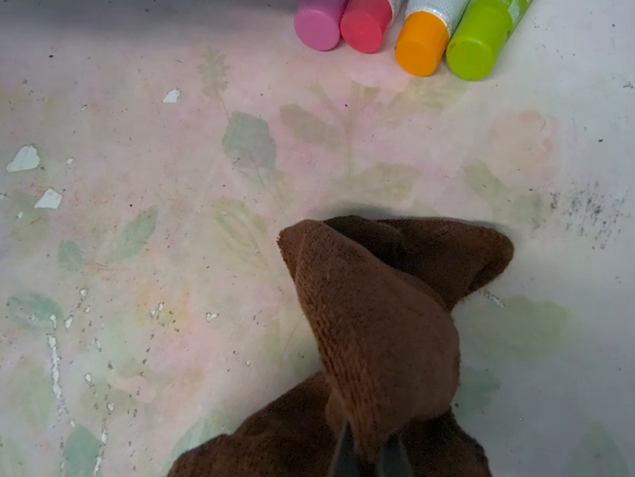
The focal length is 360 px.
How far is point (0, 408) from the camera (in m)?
0.191
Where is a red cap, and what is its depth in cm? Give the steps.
Position in the image: (368, 15)
Edges: (344, 11), (387, 27)
Span in pixels = sqrt((387 - 344)^2 + (27 - 11)^2) = 46 px
True span: about 2.7 cm
Depth = focal length * true span / span in pixels = 360 * 2.7 / 46 = 21.1 cm
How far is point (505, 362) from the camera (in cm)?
17.8
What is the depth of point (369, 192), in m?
0.208
